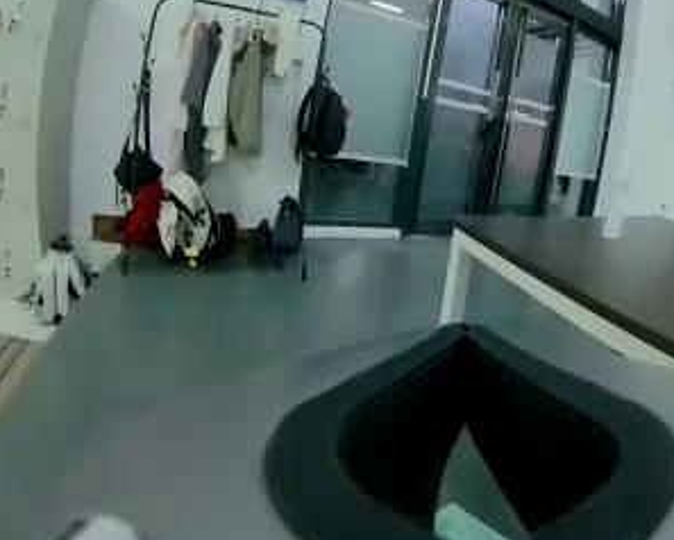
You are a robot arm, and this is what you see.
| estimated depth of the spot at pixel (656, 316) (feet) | 1.3 |
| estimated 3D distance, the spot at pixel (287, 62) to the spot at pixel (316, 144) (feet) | 1.7 |
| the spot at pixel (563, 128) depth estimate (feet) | 9.9 |
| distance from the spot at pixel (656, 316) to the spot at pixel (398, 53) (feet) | 9.2 |
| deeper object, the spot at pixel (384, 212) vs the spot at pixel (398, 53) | spot at pixel (384, 212) |
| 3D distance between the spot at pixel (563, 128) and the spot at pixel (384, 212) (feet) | 7.5 |
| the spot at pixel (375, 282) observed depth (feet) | 7.3 |
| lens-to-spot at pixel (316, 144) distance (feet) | 6.6 |
